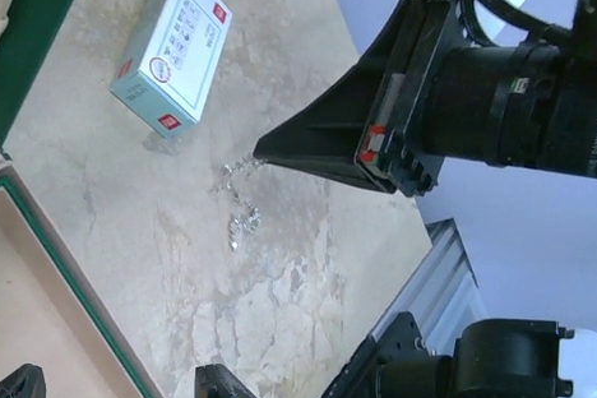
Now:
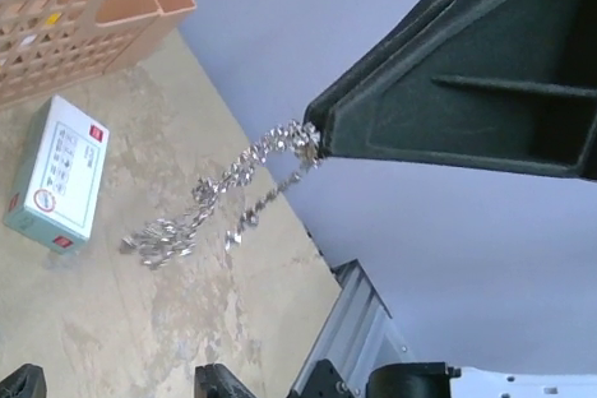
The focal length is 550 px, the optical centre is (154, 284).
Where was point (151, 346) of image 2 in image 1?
[238, 255]
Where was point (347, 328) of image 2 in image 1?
[433, 286]
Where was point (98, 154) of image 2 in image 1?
[219, 37]
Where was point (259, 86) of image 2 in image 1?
[386, 8]
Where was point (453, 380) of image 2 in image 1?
[563, 341]
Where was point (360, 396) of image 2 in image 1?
[439, 354]
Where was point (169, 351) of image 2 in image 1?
[255, 264]
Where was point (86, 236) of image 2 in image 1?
[195, 120]
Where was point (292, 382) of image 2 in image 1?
[371, 327]
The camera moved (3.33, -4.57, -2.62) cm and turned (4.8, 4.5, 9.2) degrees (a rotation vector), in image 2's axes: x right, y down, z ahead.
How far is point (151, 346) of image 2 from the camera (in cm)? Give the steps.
Same point in image 1: (238, 255)
Lens distortion: small
Corrected for the turn = (238, 255) rotated by (-4.8, -4.5, -9.2) degrees = (192, 292)
Disparity in y = 292 − 346 = -54 px
Pixels from centre = 292 − 284 = 8 px
Depth = (focal length × move down − pixels from centre × move ahead) ÷ disparity = (550 × (-4.57) − 8 × (-2.62)) ÷ (-54) = (-2513.5 − (-20.96)) ÷ (-54) = -2492.54 ÷ (-54) = 46.2 cm
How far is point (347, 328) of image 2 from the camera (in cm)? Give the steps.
Same point in image 1: (433, 286)
Lens distortion: small
Corrected for the turn = (433, 286) rotated by (-4.8, -4.5, -9.2) degrees = (381, 291)
Disparity in y = 291 − 328 = -37 px
Pixels from centre = 291 − 284 = 7 px
Depth = (focal length × move down − pixels from centre × move ahead) ÷ disparity = (550 × (-4.57) − 7 × (-2.62)) ÷ (-37) = (-2513.5 − (-18.34)) ÷ (-37) = -2495.16 ÷ (-37) = 67.4 cm
